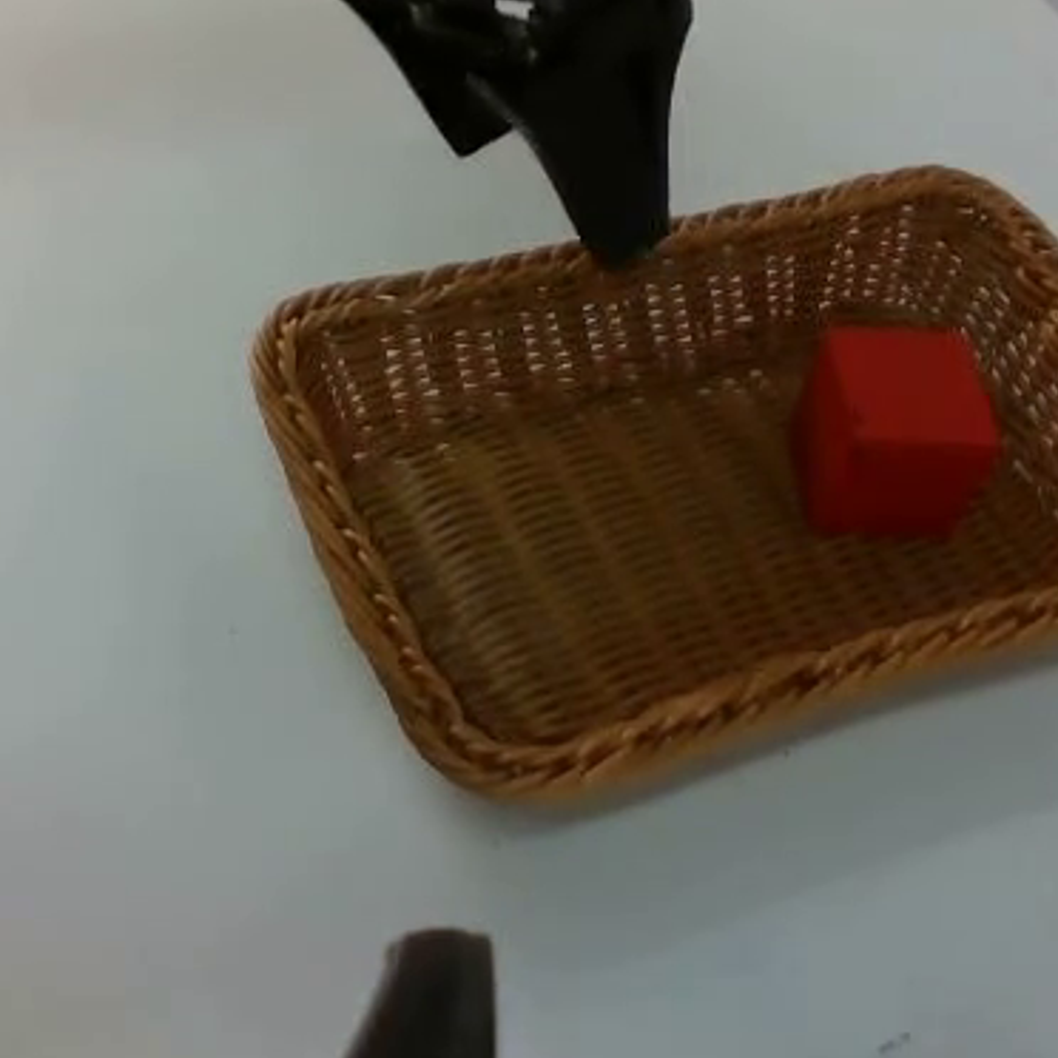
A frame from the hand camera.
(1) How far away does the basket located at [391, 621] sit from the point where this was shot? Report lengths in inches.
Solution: About 19.5 inches.
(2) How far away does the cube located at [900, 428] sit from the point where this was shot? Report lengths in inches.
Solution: About 21.7 inches.
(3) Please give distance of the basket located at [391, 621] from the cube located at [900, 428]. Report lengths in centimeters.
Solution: About 18.0 centimeters.
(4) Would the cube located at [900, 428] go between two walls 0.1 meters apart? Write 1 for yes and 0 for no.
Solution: 1
